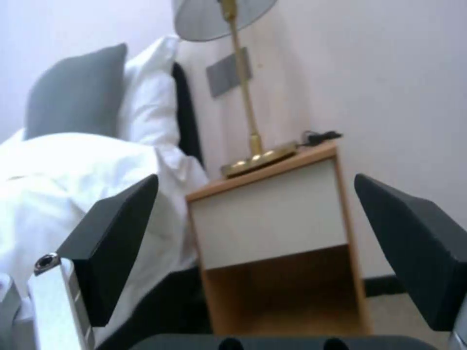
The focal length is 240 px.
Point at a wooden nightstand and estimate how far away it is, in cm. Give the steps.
Pixel: (273, 226)
Opposite edges: (200, 265), (353, 237)
Span in pixels = sqrt((353 - 200)**2 + (265 - 237)**2) = 156 px
Physical span ~ 39.1 cm
Distance = focal length * physical span / span in pixels = 240 * 39.1 / 156 = 60.2 cm
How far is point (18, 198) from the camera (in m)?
0.34
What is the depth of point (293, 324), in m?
0.71
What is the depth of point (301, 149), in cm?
72.4
